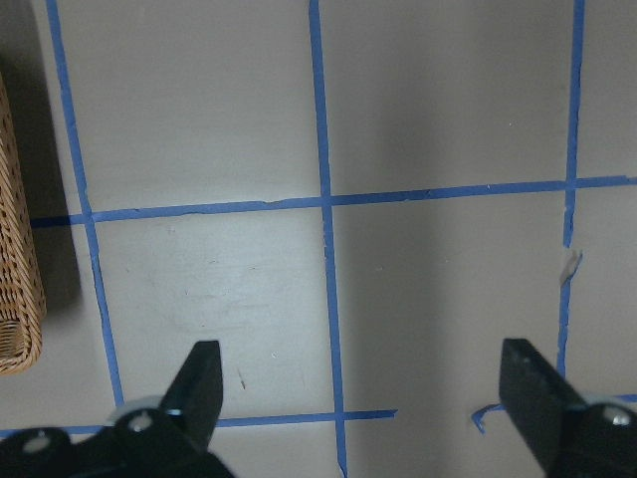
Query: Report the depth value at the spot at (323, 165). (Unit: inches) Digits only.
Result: 17.7
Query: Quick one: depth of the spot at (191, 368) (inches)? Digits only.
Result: 4.9
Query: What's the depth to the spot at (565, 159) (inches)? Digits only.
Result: 17.6
